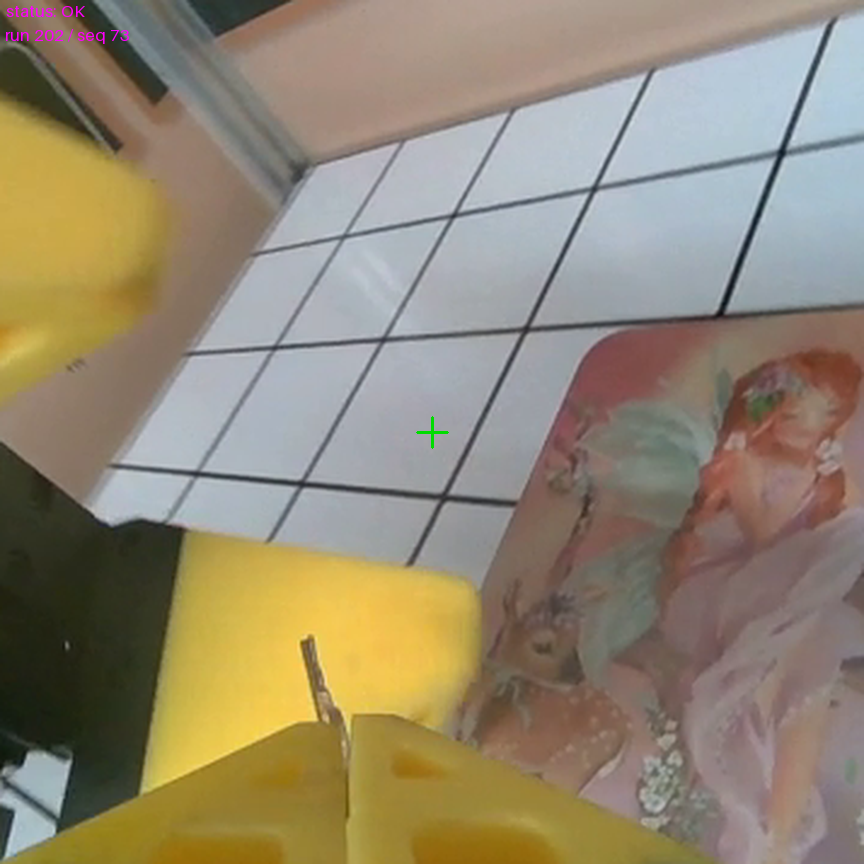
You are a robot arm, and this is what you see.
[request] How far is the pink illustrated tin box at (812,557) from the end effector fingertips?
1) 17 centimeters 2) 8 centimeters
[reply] 1) 17 centimeters
